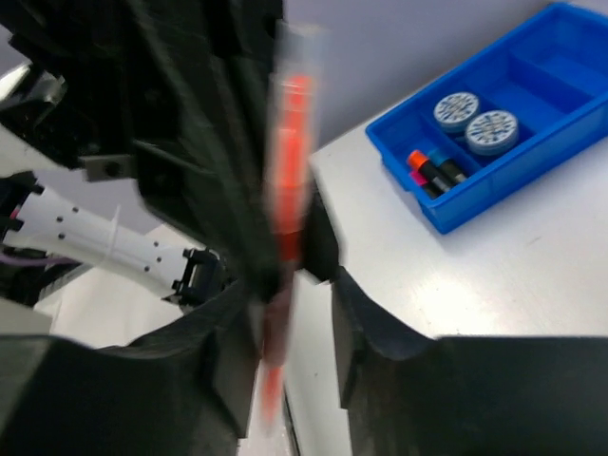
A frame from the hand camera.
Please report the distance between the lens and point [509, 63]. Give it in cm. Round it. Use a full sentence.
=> Point [509, 63] lies at roughly 59 cm from the camera.
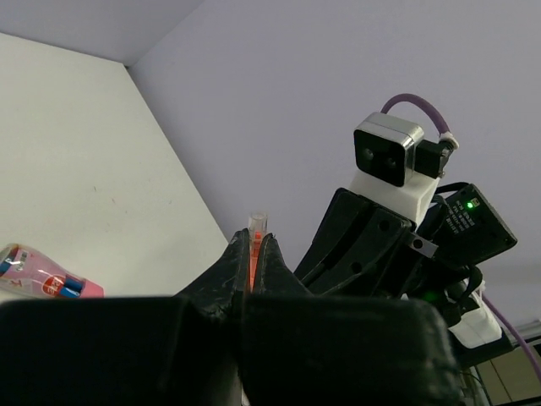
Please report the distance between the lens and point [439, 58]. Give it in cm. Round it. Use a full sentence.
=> Point [439, 58] lies at roughly 66 cm from the camera.
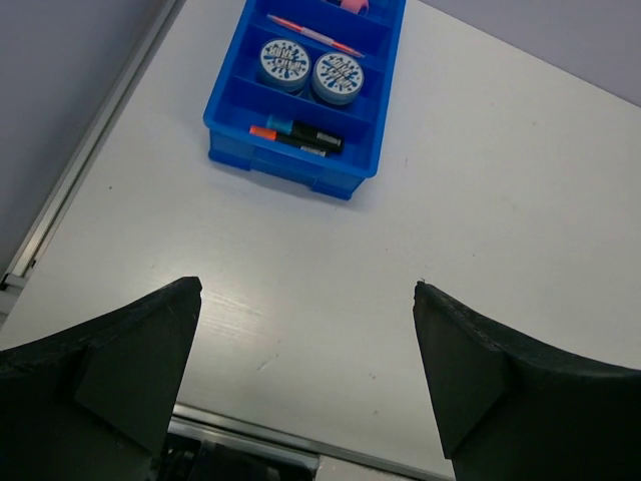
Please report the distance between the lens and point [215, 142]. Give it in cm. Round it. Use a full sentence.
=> Point [215, 142] lies at roughly 45 cm from the camera.
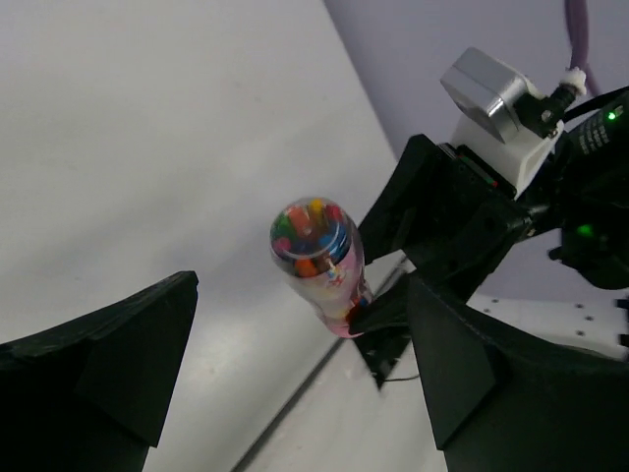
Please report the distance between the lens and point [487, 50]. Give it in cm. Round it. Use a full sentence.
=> Point [487, 50] lies at roughly 63 cm from the camera.
